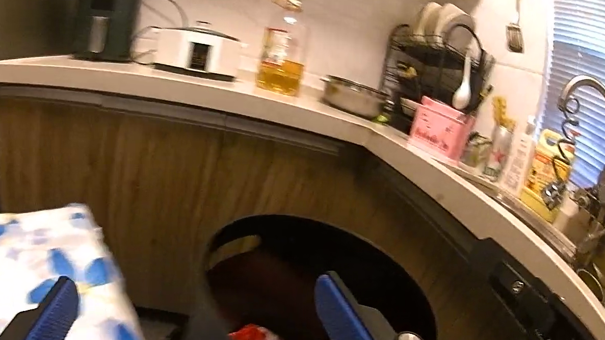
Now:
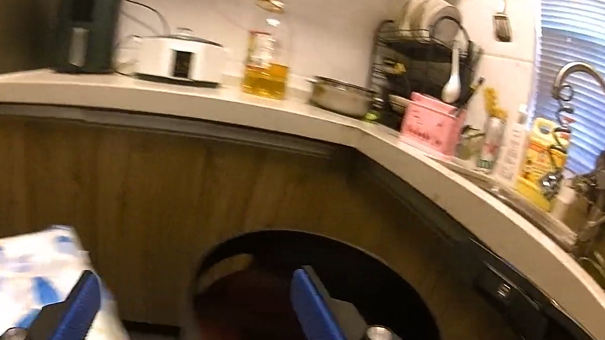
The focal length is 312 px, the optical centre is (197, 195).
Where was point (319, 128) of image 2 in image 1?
[330, 125]
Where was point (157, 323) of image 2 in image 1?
[160, 309]
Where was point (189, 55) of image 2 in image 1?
[207, 48]
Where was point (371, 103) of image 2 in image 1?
[382, 105]
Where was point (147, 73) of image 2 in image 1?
[164, 63]
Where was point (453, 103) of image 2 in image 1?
[463, 109]
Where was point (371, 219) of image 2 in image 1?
[376, 217]
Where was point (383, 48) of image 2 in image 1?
[396, 51]
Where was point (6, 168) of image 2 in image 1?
[21, 149]
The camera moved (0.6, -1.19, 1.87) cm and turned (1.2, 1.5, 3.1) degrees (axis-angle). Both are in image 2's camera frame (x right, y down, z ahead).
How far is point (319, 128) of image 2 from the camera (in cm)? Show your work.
In image 1: (330, 125)
Lens distortion: too large to triangulate
Depth ≈ 64.7 cm
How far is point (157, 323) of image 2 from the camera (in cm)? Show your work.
In image 1: (160, 309)
Lens distortion: too large to triangulate
Depth ≈ 93.3 cm
